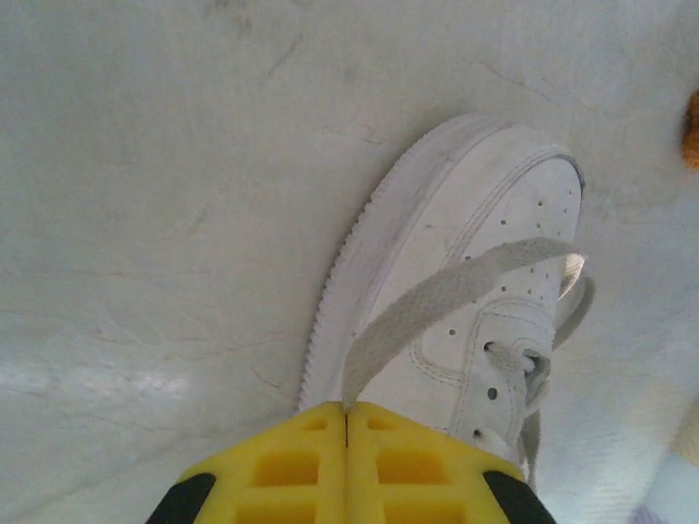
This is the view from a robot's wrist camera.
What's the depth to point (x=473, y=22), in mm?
173 millimetres or so.
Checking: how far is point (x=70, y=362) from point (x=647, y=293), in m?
0.402 metres or so.
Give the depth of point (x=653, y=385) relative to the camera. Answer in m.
Its depth is about 0.435 metres.
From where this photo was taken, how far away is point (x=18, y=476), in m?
Looks like 0.138 metres.
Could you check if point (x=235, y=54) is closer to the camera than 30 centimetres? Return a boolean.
True
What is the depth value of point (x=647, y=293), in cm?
It's roughly 35.1 centimetres from the lens.
